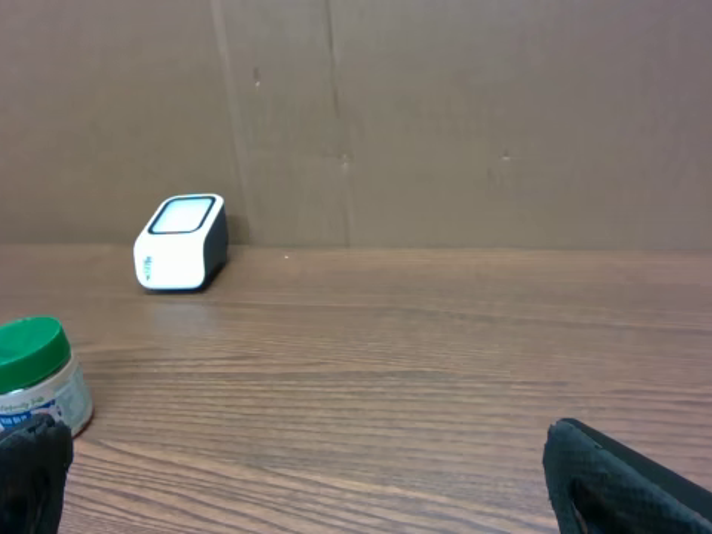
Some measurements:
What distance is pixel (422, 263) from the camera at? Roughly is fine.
Approximately 59 cm.
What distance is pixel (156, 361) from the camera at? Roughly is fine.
Approximately 44 cm.
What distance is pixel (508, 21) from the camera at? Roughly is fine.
Approximately 51 cm.
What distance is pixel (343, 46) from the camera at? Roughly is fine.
Approximately 55 cm.
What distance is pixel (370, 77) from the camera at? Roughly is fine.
Approximately 56 cm.
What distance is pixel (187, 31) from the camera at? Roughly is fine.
Approximately 58 cm.
